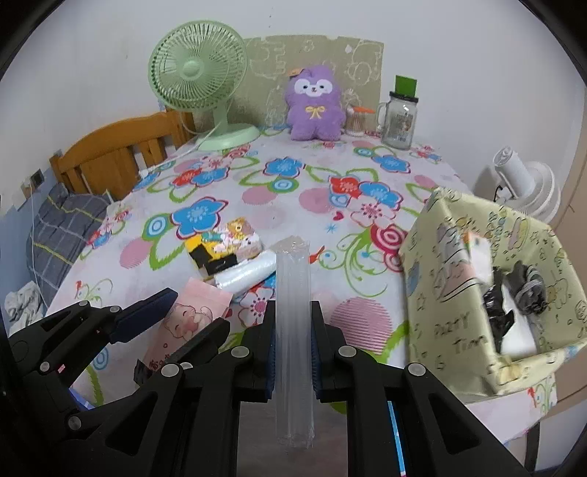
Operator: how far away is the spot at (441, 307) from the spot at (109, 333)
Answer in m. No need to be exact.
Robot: 0.20
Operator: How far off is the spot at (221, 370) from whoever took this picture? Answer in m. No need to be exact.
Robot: 0.07
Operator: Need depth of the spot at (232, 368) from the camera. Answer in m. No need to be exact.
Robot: 0.07
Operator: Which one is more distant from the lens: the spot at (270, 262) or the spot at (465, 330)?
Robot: spot at (270, 262)
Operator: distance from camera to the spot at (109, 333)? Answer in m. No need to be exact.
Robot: 0.09
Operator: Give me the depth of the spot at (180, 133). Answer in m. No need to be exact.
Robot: 0.57
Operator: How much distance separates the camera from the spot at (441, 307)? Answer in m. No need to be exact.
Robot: 0.12
